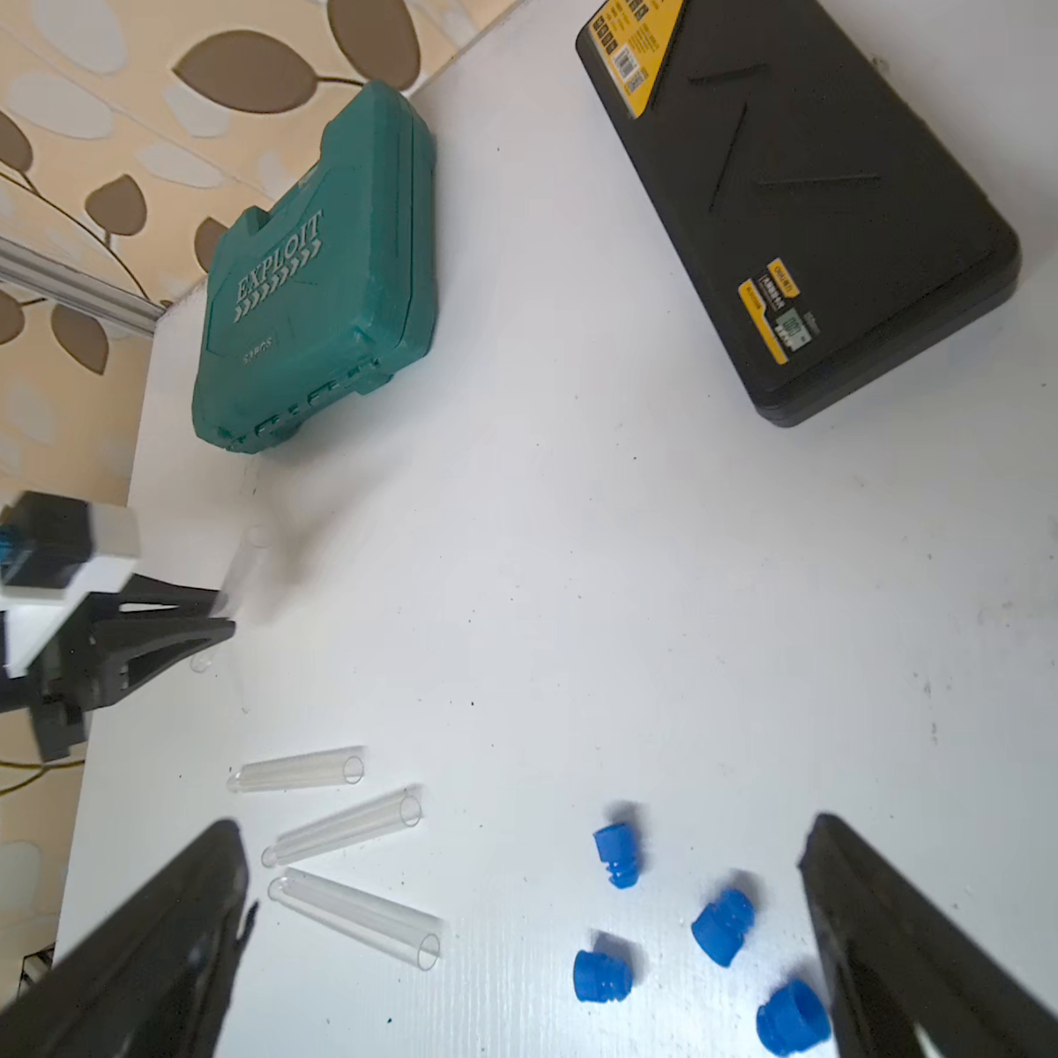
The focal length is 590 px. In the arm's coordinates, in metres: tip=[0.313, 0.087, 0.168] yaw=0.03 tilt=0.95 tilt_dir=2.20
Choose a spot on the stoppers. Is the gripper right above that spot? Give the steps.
Stoppers: at (718, 924)
Going straight down, the gripper lands at: (791, 770)
Error right in the image ≈ -0.028 m
Error up in the image ≈ -0.050 m
Image right, in the arm's axes = (cos(yaw), sin(yaw)) = (cos(0.03), sin(0.03)) = (1.000, 0.030)
Image up, in the arm's axes = (-sin(yaw), cos(yaw)) = (-0.030, 1.000)
Move = error right · image right + error up · image up = -0.028 · (1.000, 0.030) + (-0.050) · (-0.030, 1.000) = (-0.026, -0.051) m
Goal = tip + move = (0.313, 0.087) + (-0.026, -0.051) = (0.287, 0.036) m
Length of the move = √((-0.026)² + (-0.051)²) = 0.057 m
Lined up (within 0.02 m)? 0.057 ≥ 0.02, so no
